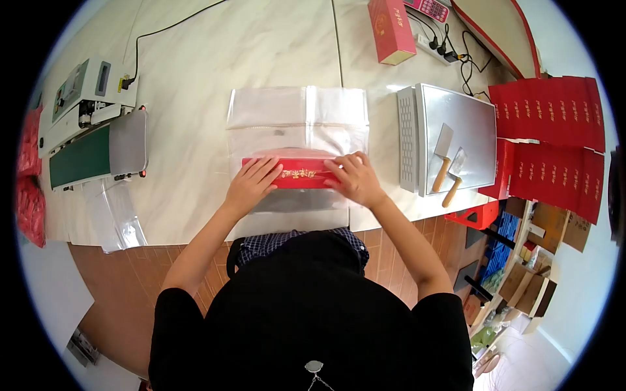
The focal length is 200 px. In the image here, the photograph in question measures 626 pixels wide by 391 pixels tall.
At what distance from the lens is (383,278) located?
1.548 metres

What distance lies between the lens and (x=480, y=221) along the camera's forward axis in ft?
3.846

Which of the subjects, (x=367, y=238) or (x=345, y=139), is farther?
(x=367, y=238)

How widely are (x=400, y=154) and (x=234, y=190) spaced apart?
1.607ft

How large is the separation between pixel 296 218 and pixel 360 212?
0.198 metres

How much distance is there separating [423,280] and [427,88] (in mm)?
469

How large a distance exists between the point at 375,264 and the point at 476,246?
1559 millimetres

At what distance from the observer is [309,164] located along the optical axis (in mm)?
479

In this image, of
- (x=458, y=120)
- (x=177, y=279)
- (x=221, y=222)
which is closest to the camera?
(x=177, y=279)

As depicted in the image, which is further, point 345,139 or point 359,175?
point 345,139

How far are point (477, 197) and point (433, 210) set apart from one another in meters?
0.356

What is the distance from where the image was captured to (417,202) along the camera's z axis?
649mm

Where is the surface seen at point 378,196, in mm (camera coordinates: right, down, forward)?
(119, 1, 398)

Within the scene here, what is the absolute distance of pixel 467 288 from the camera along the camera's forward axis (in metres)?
2.116

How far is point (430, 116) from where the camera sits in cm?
44.1

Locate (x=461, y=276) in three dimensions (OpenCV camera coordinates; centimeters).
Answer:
(189.5, 106.5, 204.1)

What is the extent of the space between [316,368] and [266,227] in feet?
1.496

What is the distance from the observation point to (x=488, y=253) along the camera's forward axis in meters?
1.834

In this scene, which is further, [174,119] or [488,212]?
[488,212]

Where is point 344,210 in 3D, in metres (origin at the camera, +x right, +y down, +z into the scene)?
(0.075, 0.043, 0.617)

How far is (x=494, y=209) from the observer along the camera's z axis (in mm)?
1122

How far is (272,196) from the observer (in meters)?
0.618

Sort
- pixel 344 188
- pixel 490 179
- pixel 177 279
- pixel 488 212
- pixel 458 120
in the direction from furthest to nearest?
pixel 488 212, pixel 490 179, pixel 458 120, pixel 344 188, pixel 177 279
